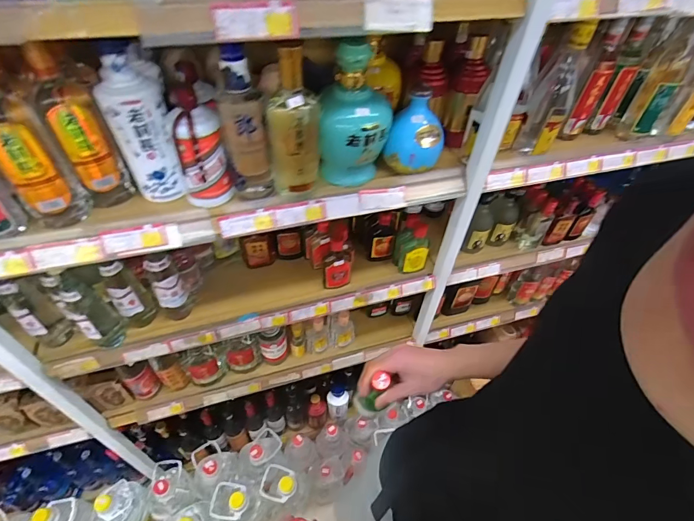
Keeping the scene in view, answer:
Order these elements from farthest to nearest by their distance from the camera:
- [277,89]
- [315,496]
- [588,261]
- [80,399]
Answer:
[315,496]
[80,399]
[277,89]
[588,261]

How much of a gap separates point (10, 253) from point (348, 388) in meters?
1.136

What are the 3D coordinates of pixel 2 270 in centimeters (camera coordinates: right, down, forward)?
(-51.0, 1.5, 55.6)

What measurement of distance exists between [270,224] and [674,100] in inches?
36.62

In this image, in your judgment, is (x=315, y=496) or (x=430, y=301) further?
(x=315, y=496)

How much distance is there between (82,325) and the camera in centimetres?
70.9

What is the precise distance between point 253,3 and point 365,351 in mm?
928

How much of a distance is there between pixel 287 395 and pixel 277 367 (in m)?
0.340

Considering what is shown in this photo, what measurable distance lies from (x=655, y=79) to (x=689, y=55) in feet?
0.214

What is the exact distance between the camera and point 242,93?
53.3 cm

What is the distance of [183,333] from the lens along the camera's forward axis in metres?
0.806

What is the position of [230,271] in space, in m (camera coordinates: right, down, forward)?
(-0.289, 0.028, 0.929)

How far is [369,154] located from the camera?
65.5 cm

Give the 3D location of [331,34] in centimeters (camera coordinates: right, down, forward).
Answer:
(-1.9, -28.0, 46.4)

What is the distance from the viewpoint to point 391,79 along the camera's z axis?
2.347 feet

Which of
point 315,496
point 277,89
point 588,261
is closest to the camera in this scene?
point 588,261

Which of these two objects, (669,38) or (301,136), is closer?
(301,136)

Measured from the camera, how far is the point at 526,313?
128.6cm

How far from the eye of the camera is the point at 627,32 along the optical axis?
76.1 cm

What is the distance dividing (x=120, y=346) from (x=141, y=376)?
20.2 centimetres

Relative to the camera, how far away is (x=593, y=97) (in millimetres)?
816

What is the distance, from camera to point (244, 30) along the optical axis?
1.422 feet

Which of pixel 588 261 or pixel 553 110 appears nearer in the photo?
pixel 588 261
